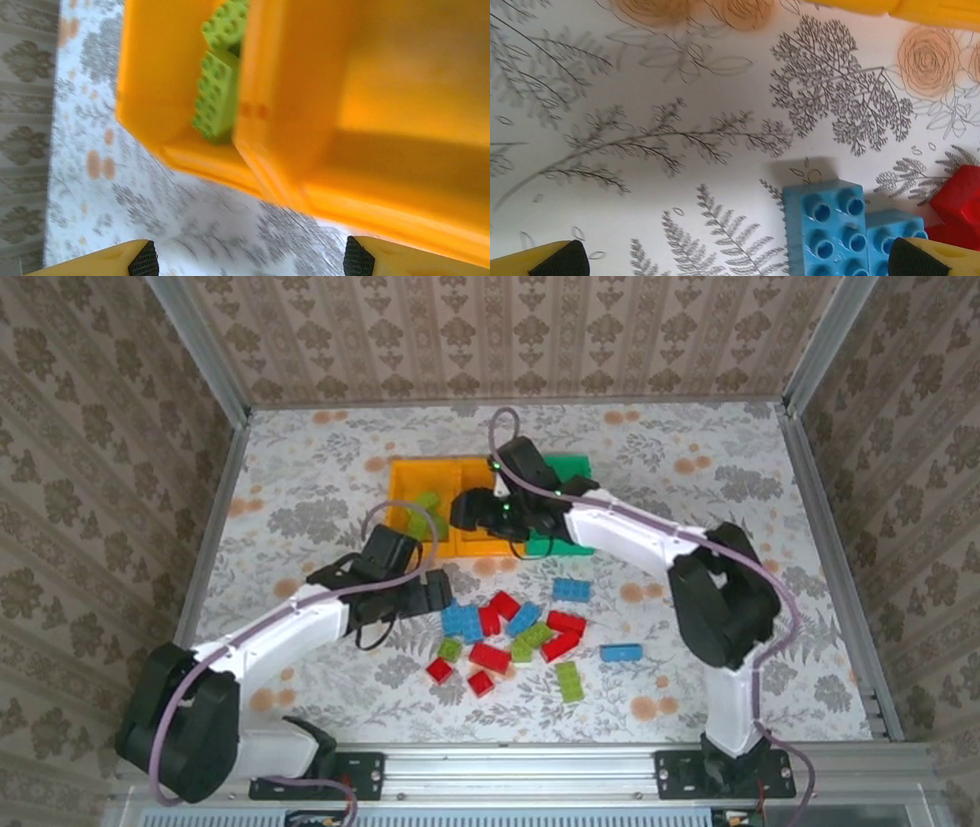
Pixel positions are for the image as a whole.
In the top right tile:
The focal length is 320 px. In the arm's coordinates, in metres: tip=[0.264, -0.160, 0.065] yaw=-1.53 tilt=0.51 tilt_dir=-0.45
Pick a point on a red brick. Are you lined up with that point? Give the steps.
Red brick: pixel (967, 203)
Spot straight below the gripper: (707, 213)
Offset right in the image ≈ 0.128 m
Offset up in the image ≈ -0.001 m
Image right, in the arm's axes = (cos(yaw), sin(yaw)) = (cos(-1.53), sin(-1.53)) = (0.041, -0.999)
Image up, in the arm's axes = (-sin(yaw), cos(yaw)) = (0.999, 0.041)
Move = offset right · image right + offset up · image up = 0.128 · (0.041, -0.999) + (-0.001) · (0.999, 0.041) = (0.004, -0.128) m
Goal = tip + move = (0.264, -0.160) + (0.004, -0.128) = (0.268, -0.288) m
Length of the move = √(0.004² + (-0.128)²) = 0.128 m
Lined up (within 0.02 m)? 0.128 ≥ 0.02, so no
